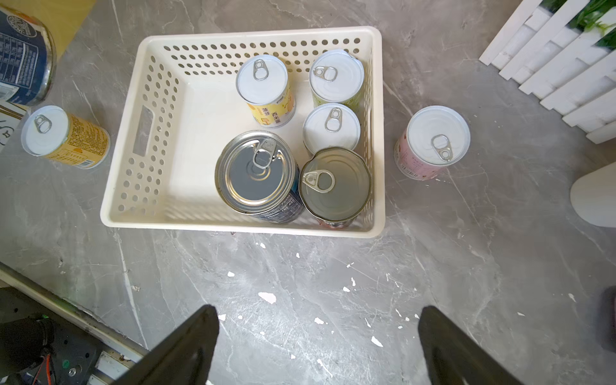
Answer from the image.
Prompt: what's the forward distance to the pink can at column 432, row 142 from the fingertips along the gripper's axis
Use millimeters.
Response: Roughly 204 mm

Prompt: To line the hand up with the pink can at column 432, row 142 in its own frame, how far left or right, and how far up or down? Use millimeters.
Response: Right by 146 mm and up by 21 mm

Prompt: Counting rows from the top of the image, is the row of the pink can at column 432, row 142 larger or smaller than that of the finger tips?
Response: Smaller

